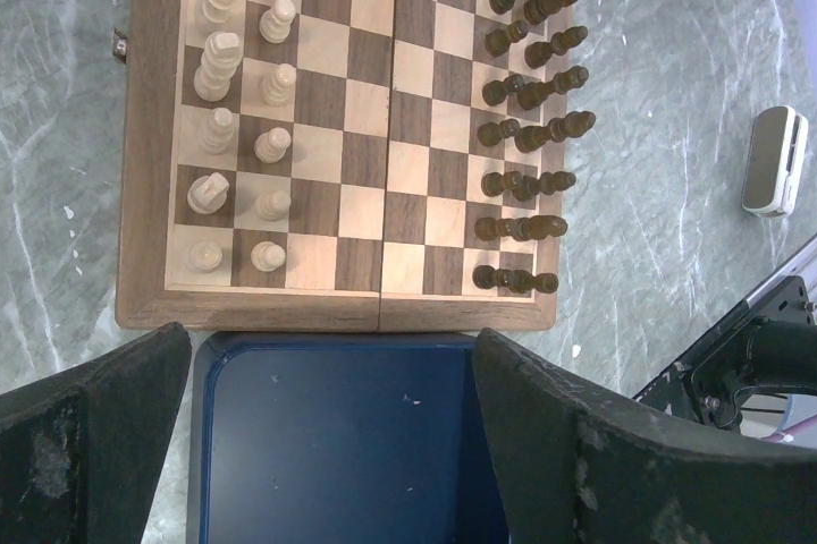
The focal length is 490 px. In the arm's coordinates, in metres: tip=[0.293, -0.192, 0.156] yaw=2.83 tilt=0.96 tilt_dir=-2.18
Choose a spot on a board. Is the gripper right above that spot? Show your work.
Board: at (385, 163)
Going straight down, the gripper lands at: (247, 309)
Error right in the image ≈ 0.080 m
Error up in the image ≈ 0.087 m
Image right, in the arm's axes = (cos(yaw), sin(yaw)) = (cos(2.83), sin(2.83)) = (-0.952, 0.307)
Image up, in the arm's axes = (-sin(yaw), cos(yaw)) = (-0.307, -0.952)
Move = error right * image right + error up * image up = 0.080 * (-0.952, 0.307) + 0.087 * (-0.307, -0.952) = (-0.103, -0.058) m
New position = tip + move = (0.293, -0.192) + (-0.103, -0.058) = (0.190, -0.250) m
Length of the move = sqrt((-0.103)^2 + (-0.058)^2) = 0.118 m
Lined up (within 0.02 m)? 0.118 >= 0.02, so no
